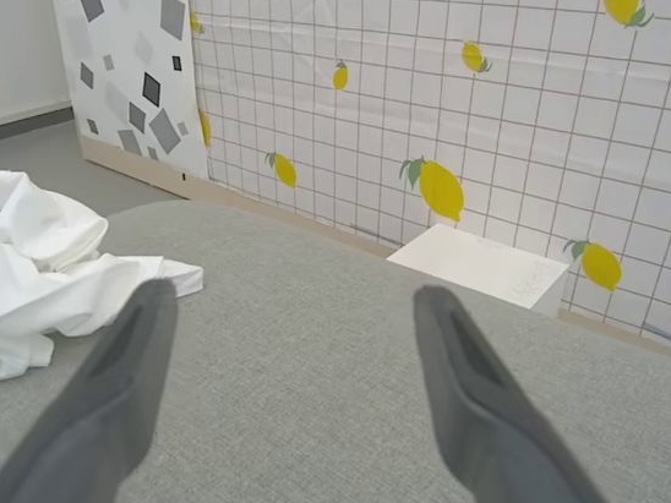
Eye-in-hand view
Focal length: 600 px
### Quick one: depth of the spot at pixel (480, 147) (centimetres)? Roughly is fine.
93 cm

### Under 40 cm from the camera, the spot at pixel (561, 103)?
No

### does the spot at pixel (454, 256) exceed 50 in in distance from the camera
No

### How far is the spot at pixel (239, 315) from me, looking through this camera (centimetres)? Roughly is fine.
40 cm

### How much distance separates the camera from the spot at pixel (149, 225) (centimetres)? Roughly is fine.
55 cm

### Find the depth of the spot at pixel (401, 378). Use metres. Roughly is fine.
0.35 m

